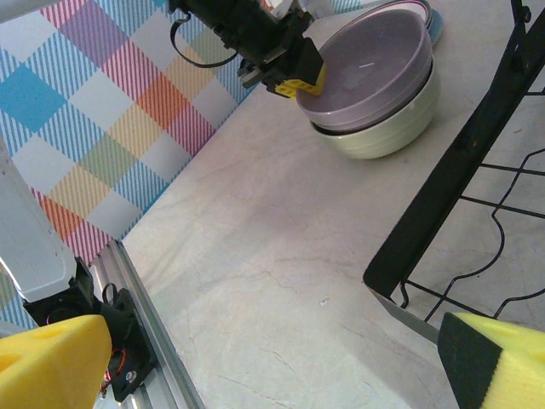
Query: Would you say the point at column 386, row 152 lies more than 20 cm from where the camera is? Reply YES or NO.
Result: YES
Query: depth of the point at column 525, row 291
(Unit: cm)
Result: 24.5
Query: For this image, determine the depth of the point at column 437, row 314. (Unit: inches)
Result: 10.7
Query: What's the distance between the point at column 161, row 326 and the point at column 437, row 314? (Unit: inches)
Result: 14.2
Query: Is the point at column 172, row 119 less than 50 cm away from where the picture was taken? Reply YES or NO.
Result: NO
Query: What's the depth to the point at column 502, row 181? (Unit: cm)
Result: 30.4
